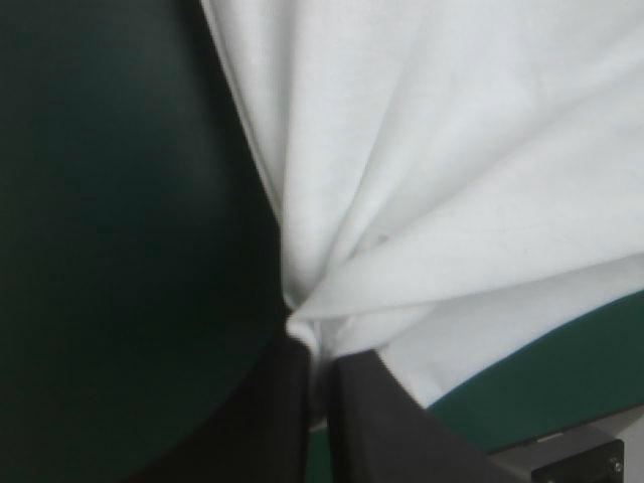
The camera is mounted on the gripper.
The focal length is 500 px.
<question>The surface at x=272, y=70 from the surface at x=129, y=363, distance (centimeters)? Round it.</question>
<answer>roughly 10 cm</answer>
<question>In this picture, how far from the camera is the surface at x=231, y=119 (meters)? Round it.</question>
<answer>Roughly 0.16 m from the viewpoint.</answer>
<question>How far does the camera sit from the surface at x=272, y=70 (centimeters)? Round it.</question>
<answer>Roughly 14 cm from the viewpoint.</answer>
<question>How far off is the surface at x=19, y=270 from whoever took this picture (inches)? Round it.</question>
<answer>Close to 6 in.</answer>
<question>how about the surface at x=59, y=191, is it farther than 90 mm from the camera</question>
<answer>Yes.</answer>
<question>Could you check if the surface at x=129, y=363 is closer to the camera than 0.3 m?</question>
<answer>Yes.</answer>
